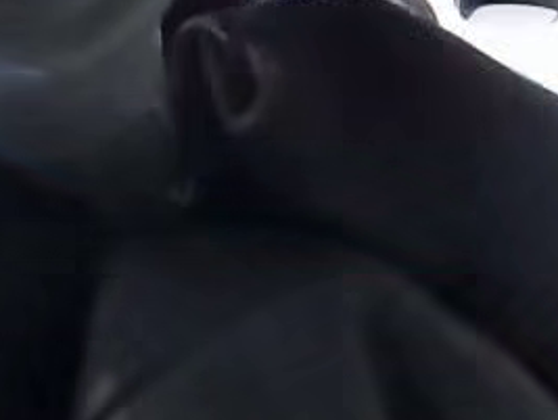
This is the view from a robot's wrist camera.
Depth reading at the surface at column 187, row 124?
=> About 7.4 centimetres.
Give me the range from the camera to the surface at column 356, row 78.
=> About 7.1 centimetres.
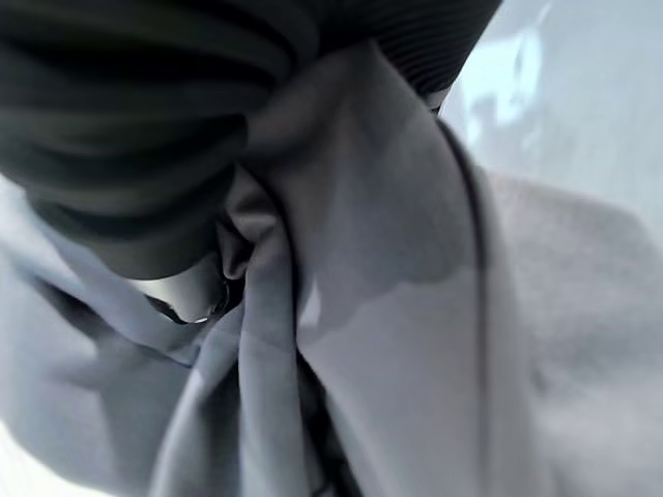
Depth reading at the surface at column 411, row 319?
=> About 7.5 centimetres.
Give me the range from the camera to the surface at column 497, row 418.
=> About 7.9 centimetres.
